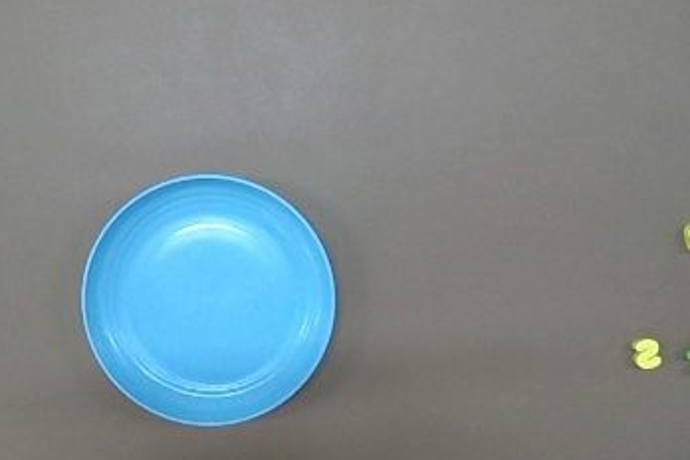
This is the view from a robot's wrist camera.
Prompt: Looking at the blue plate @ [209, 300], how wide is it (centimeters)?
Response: I'd estimate 19.8 cm.

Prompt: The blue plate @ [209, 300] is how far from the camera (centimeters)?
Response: Approximately 61.7 cm.

